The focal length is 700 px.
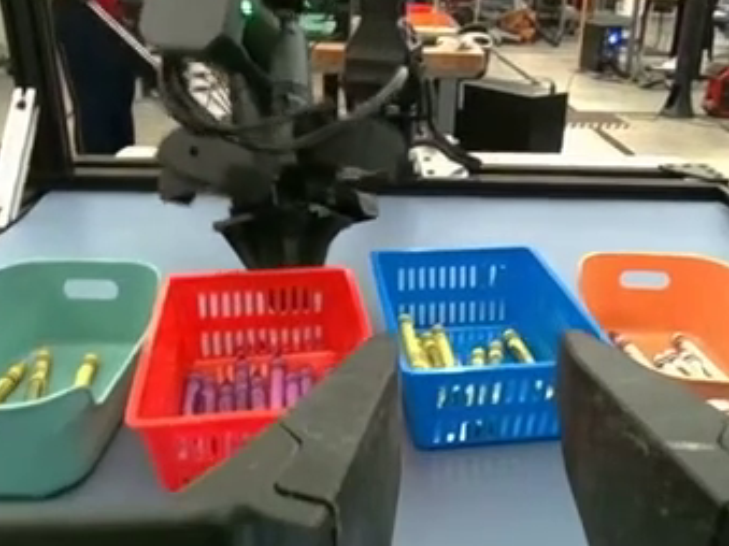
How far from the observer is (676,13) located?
13.552ft

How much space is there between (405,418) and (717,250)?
0.403 metres

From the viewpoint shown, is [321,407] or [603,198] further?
[603,198]

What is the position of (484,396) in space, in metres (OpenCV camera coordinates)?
(0.060, 0.061, 0.345)

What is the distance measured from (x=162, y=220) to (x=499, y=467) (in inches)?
17.59

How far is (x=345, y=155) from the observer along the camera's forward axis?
1.460ft

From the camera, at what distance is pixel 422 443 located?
36.1 cm

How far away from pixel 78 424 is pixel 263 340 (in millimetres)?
145

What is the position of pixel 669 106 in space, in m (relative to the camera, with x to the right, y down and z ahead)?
(1.945, -1.060, 4.308)

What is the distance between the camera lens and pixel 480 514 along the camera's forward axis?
12.74 inches

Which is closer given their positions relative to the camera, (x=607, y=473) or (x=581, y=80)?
(x=607, y=473)

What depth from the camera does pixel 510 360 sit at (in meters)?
0.437

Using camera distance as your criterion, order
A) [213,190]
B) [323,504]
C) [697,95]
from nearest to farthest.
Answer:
[323,504] < [213,190] < [697,95]

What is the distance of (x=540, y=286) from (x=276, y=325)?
17.1 cm

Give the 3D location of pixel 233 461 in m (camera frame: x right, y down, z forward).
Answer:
(-0.013, 0.018, 0.069)

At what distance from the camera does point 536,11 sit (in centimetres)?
423.1

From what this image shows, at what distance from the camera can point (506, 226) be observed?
670 mm

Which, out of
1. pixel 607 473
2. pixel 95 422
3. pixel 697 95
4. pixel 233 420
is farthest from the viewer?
pixel 697 95

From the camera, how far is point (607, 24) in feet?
13.741

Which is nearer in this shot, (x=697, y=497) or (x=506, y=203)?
(x=697, y=497)

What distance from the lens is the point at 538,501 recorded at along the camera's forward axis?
330mm

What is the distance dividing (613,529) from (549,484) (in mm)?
278
